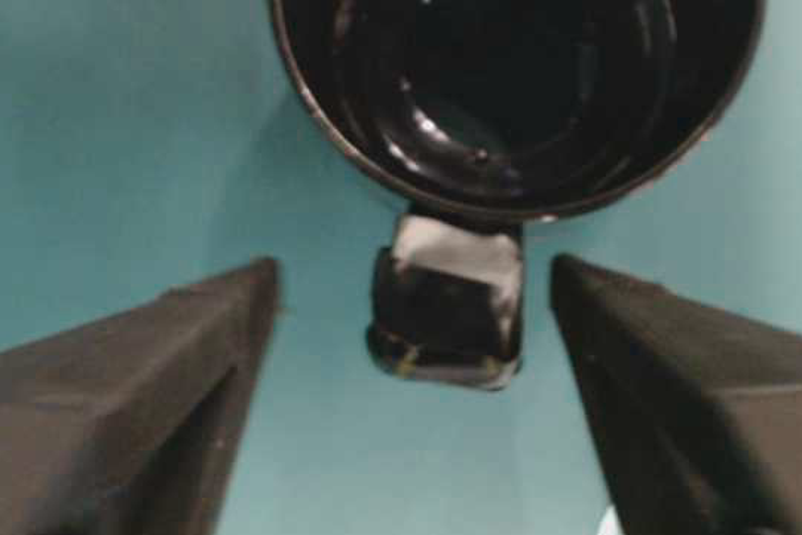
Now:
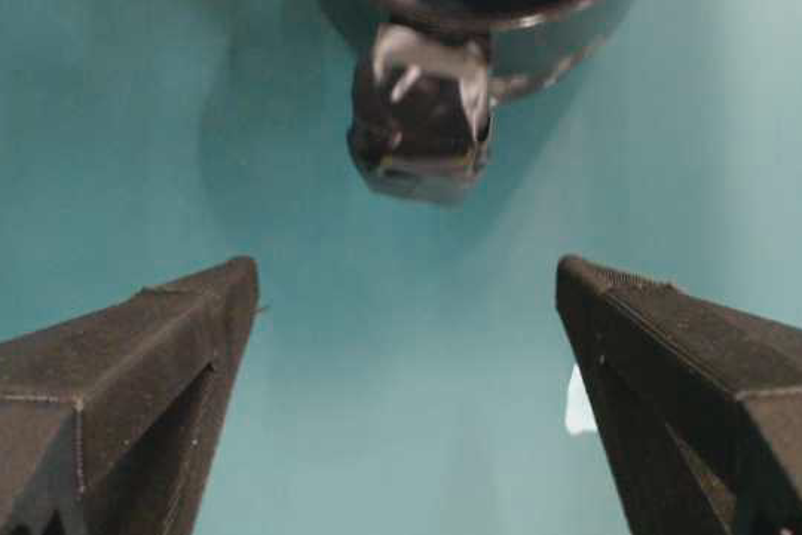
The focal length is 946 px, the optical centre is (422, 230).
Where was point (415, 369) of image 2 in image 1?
[430, 519]
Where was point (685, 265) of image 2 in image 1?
hidden
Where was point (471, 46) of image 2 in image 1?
[502, 239]
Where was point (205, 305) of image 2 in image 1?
on the gripper
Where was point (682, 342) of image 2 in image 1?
on the gripper
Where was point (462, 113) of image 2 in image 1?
[492, 323]
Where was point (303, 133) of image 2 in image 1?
[312, 261]
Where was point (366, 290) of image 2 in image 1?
[378, 433]
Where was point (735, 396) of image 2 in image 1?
on the gripper
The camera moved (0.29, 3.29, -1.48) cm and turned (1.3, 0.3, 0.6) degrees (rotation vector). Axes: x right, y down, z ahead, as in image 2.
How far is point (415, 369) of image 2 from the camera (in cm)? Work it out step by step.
In image 1: (430, 519)
Lens distortion: small
With the camera's turn undone = (430, 519) rotated by (-1.3, -0.3, -0.6) degrees = (428, 543)
Shift in y = 543 - 369 = 174 px
Pixels from centre = 543 - 230 = 313 px
Depth = (focal length · move down - pixels from centre · move ahead) / shift = (946 · 3.29 - 313 · (-1.48)) / 174 = (3112.34 - (-463.24)) / 174 = 3575.58 / 174 = 20.5 cm
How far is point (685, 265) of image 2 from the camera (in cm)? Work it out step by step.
In image 1: hidden, so can't triangulate
Depth by eye ≈ 20.5 cm
